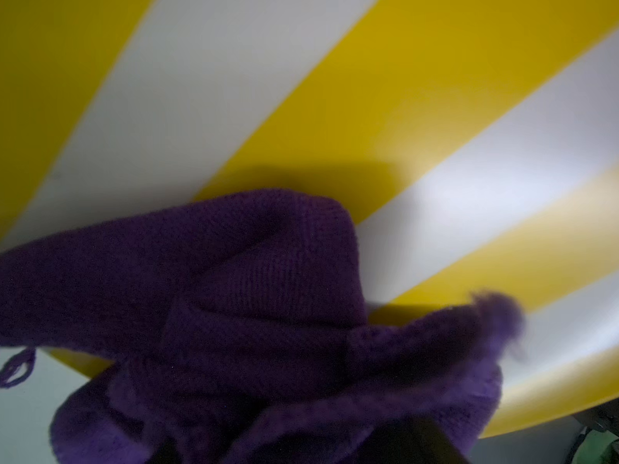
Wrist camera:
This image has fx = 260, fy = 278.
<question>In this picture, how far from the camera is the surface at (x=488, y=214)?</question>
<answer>~7.5 cm</answer>
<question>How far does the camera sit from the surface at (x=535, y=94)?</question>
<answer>~6.2 cm</answer>
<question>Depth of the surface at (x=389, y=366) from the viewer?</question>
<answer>~10.0 cm</answer>
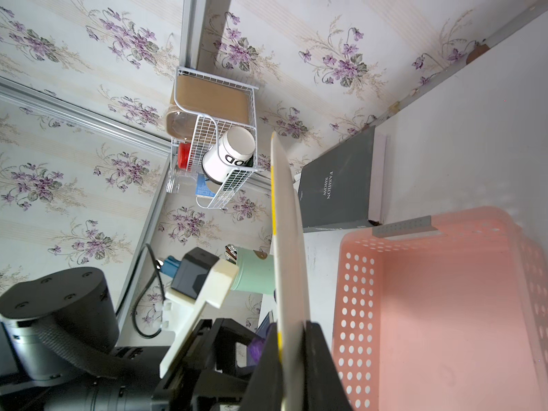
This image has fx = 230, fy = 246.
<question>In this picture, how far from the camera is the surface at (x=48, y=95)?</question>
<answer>~67.5 cm</answer>
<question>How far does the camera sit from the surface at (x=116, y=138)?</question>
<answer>~75.3 cm</answer>
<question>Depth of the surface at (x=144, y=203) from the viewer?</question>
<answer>~75.3 cm</answer>
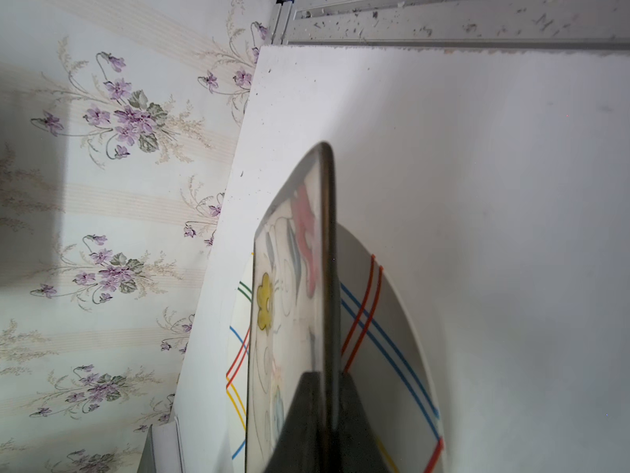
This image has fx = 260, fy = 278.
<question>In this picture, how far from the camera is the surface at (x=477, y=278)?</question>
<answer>~12.2 cm</answer>
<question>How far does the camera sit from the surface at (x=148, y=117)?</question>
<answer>~35.5 cm</answer>
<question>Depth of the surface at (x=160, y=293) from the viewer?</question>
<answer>~46.8 cm</answer>
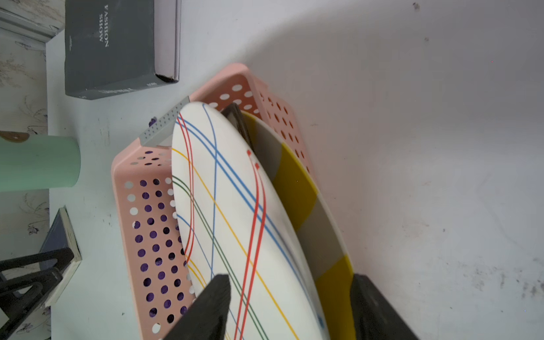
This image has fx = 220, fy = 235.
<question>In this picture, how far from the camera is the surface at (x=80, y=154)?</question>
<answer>~50.6 cm</answer>
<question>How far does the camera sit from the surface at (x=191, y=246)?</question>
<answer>~20.4 cm</answer>
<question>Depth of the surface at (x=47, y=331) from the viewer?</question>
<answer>~62.5 cm</answer>
